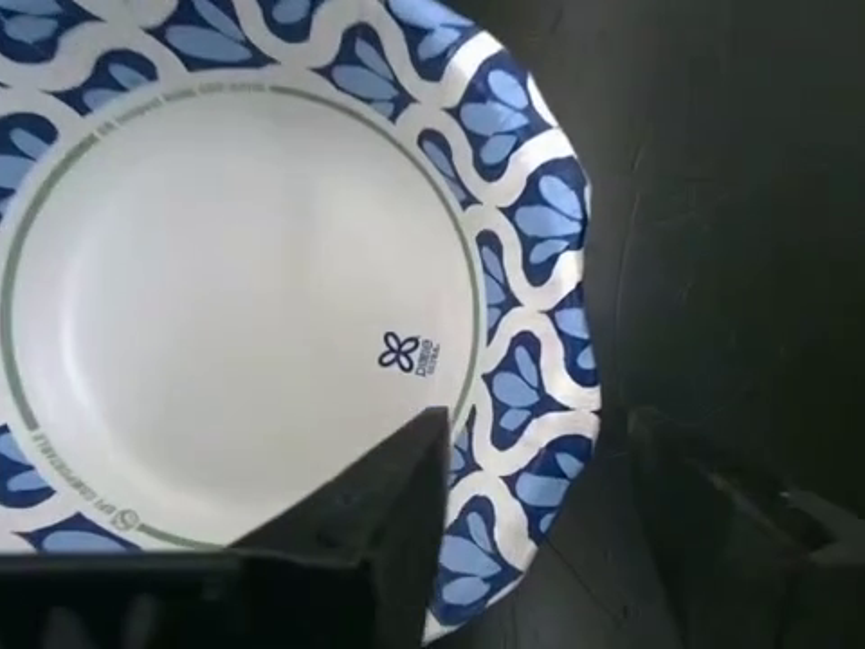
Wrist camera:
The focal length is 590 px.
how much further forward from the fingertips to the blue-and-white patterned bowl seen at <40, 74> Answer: 5.8 cm or so.
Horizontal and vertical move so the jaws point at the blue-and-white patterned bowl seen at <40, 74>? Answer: Roughly 12.1 cm to the left and 6.6 cm up.
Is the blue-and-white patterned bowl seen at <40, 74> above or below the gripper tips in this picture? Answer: The blue-and-white patterned bowl seen at <40, 74> appears above the gripper tips in the picture.
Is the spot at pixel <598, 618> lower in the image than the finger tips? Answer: Yes.
